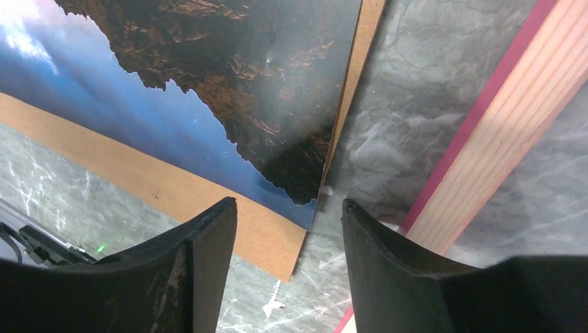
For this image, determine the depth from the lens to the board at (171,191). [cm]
20.6 cm
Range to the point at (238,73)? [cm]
13.3 cm
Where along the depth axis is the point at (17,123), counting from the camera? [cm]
25.9 cm
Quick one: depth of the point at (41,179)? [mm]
308 mm
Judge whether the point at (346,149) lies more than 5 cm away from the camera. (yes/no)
Yes
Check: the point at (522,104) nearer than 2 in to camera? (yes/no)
No
